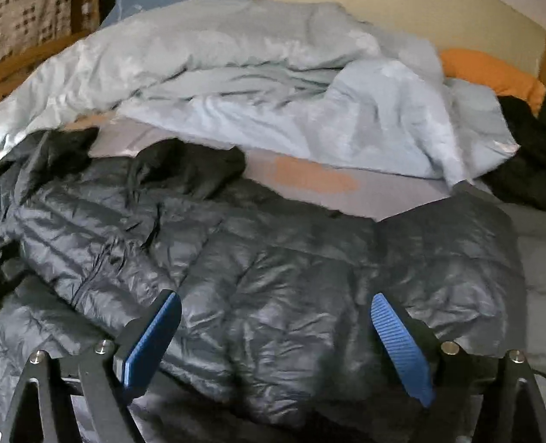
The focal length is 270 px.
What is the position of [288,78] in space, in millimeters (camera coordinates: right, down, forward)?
(34, -328, 543)

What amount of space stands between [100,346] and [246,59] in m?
0.604

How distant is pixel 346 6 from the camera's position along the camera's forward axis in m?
0.646

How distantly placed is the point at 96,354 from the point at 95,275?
0.193 m

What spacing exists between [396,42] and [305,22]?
24.2cm

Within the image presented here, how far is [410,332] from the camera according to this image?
0.250 ft

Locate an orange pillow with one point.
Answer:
(492, 72)

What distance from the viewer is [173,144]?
367 mm

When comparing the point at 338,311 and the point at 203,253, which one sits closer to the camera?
the point at 338,311

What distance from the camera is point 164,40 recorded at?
0.500 metres

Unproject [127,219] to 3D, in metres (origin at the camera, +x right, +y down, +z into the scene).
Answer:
(-0.167, -0.001, 0.272)

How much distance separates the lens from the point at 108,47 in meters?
0.513

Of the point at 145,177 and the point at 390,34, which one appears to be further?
the point at 390,34

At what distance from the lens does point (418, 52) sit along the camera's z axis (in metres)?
0.475

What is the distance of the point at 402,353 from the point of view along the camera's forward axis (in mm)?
77

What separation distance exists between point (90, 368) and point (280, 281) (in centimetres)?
14.8

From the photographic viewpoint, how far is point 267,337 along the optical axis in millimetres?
169

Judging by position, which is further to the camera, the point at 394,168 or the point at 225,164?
the point at 394,168
